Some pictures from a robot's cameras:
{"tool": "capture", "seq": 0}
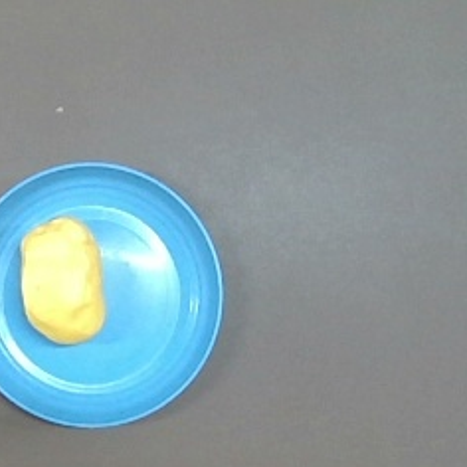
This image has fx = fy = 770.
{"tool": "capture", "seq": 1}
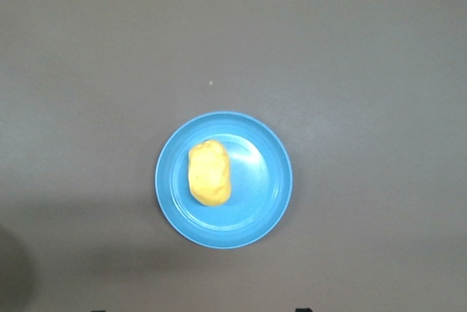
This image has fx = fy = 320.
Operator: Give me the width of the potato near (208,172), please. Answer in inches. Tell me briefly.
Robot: About 2.2 inches across.
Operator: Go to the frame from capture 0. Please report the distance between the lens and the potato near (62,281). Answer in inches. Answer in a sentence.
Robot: I'd estimate 21.2 inches.
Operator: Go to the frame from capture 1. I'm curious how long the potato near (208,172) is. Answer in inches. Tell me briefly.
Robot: Roughly 3.6 inches.
